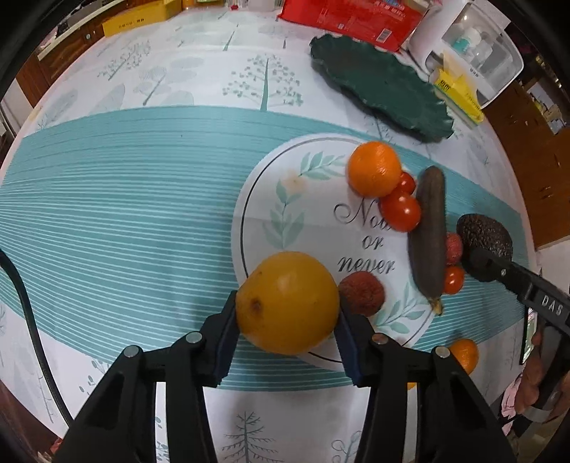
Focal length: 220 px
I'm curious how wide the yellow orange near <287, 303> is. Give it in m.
About 0.05 metres
